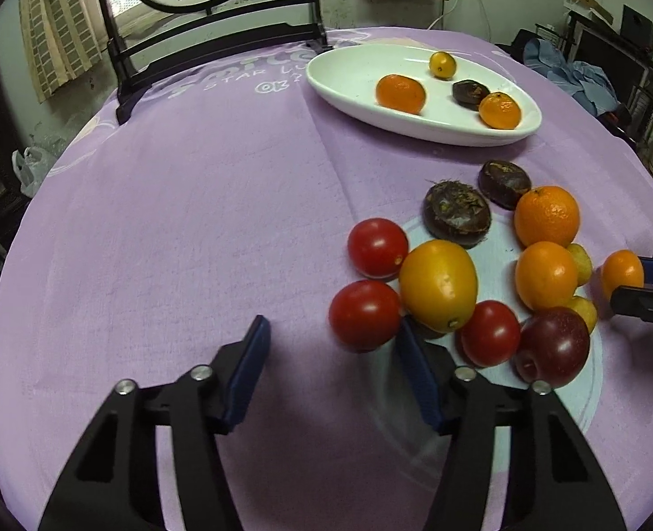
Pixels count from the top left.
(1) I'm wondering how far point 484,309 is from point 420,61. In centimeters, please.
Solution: Approximately 35.0 cm.
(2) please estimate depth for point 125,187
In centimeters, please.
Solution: Looks like 18.9 cm.
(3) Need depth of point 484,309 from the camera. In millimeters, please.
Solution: That's 104 mm.
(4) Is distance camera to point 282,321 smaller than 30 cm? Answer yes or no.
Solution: Yes.
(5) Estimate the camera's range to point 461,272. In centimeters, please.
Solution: Roughly 10.2 cm from the viewpoint.
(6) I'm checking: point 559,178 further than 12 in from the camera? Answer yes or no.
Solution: No.
